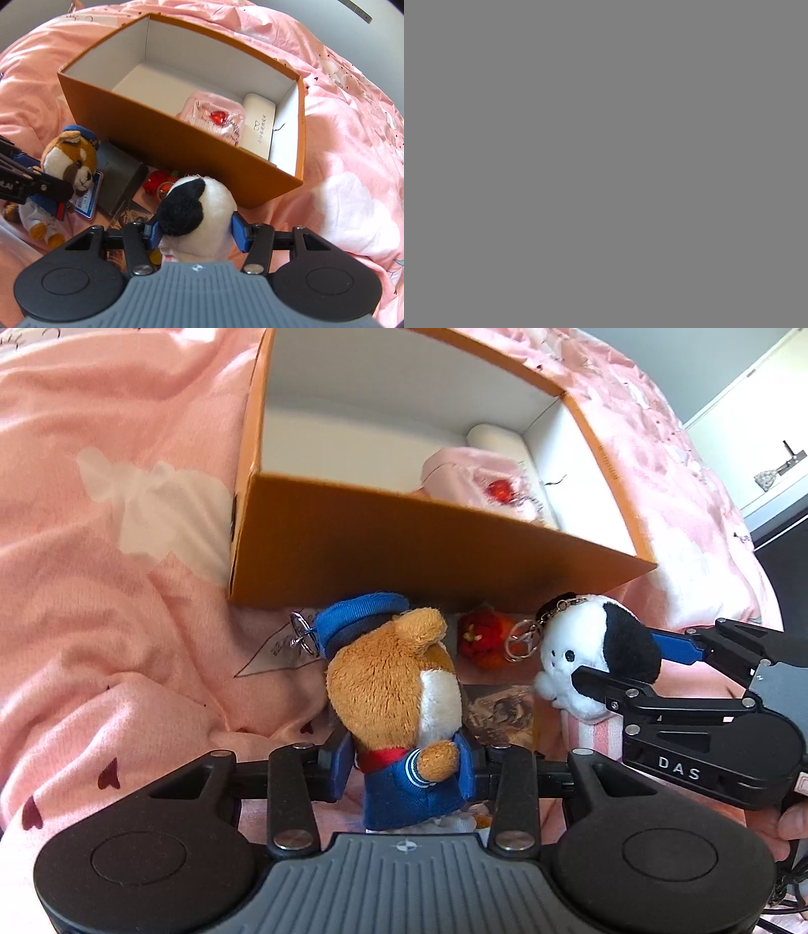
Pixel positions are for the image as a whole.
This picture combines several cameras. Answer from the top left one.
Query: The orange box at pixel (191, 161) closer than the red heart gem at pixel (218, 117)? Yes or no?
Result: yes
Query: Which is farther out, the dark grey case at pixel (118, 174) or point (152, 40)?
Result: point (152, 40)
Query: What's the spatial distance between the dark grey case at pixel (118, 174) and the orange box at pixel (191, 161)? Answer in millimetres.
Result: 89
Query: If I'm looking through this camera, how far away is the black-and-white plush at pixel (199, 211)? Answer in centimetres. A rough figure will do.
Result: 12
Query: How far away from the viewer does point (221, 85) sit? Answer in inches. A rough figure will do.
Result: 14
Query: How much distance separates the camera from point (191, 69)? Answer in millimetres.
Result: 336
